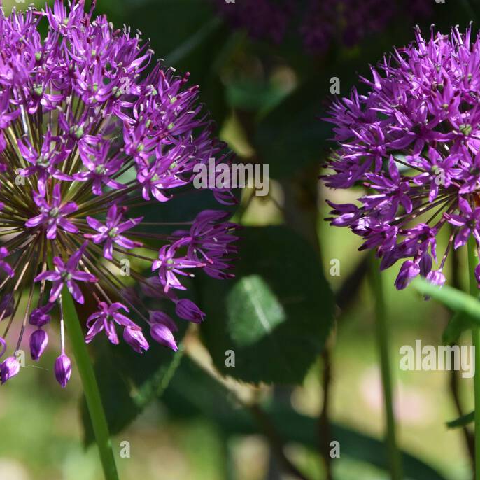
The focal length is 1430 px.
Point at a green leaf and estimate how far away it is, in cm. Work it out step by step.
Pixel: (269, 308)
Endpoints: (252, 383), (285, 228)
Size in pixels = √((285 − 252)² + (383 − 228)²) = 158 px
Actual size ≈ 4.4 cm
Depth = focal length × actual size / size in pixels = 1430 × 4.4 / 158 = 39.8 cm
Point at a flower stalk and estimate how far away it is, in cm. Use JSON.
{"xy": [478, 383], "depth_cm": 33.8}
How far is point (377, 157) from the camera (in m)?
0.341
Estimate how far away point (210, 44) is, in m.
0.452
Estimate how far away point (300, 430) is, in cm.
52.2
